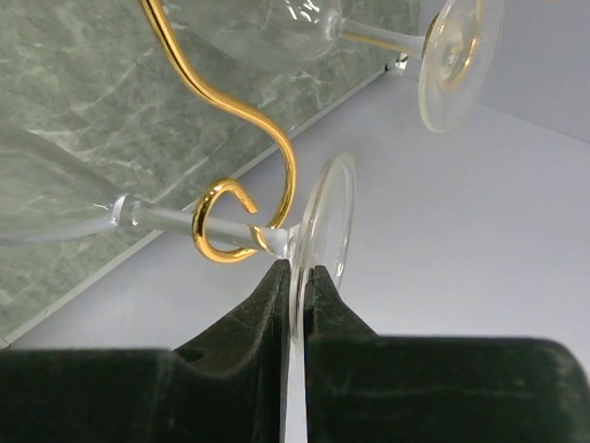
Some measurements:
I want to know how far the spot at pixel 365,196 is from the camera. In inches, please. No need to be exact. roughly 21 inches
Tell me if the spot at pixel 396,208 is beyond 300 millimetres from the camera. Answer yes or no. yes
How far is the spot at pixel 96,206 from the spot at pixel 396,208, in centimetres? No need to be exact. roughly 40 centimetres
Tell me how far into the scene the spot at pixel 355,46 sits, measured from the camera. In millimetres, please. roughly 575 millimetres
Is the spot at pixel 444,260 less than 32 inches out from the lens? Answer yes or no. yes
